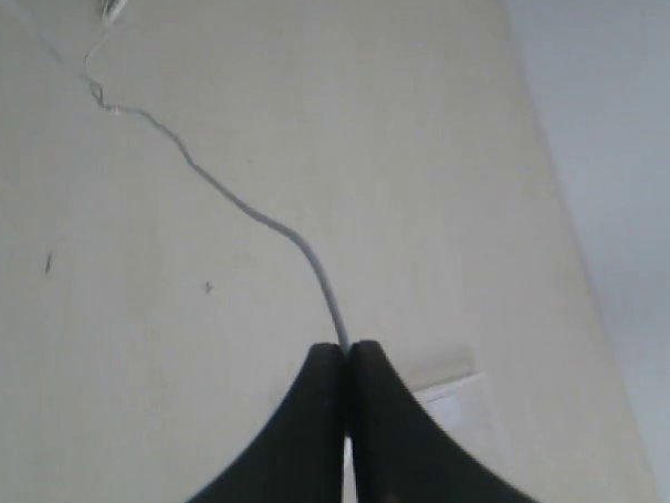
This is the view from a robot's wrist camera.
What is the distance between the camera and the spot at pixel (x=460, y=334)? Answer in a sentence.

The image puts the spot at pixel (x=460, y=334) at a depth of 50.1 centimetres.

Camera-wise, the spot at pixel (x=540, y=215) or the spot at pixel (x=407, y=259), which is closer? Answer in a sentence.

Depth-wise, of the spot at pixel (x=540, y=215) and the spot at pixel (x=407, y=259), the nearer is the spot at pixel (x=407, y=259).

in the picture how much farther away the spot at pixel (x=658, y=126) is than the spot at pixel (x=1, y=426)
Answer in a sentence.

The camera's distance to the spot at pixel (x=658, y=126) is greater than its distance to the spot at pixel (x=1, y=426) by 11.3 centimetres.

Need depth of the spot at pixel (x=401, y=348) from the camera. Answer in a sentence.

The spot at pixel (x=401, y=348) has a depth from the camera of 47.3 centimetres.

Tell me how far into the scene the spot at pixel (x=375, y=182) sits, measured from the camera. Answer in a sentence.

From the viewpoint of this photo, the spot at pixel (x=375, y=182) is 50.4 centimetres away.

